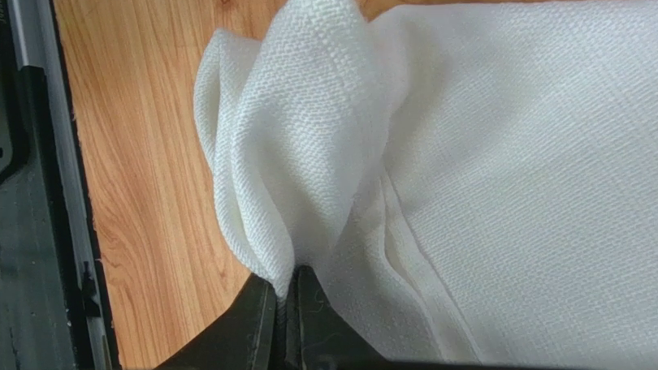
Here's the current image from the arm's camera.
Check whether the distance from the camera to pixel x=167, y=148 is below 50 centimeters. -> yes
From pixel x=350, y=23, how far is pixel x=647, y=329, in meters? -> approximately 0.085 meters
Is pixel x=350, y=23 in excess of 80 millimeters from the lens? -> yes
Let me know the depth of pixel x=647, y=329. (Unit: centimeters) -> approximately 10.8 centimeters
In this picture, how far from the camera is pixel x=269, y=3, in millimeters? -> approximately 173 millimeters
